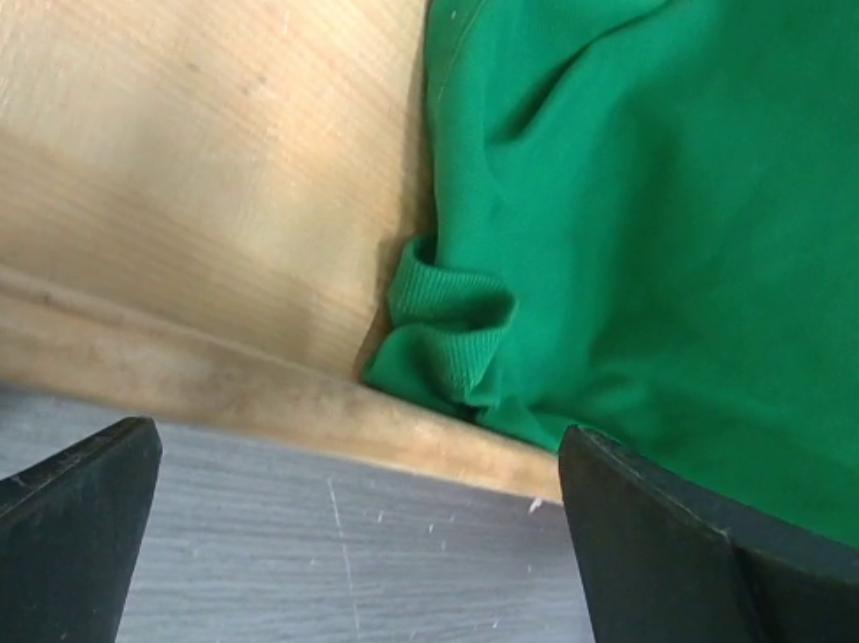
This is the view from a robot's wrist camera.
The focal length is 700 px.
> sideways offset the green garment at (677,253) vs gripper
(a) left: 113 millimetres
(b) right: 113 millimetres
b
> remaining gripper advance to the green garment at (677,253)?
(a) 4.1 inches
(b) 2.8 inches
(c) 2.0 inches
a
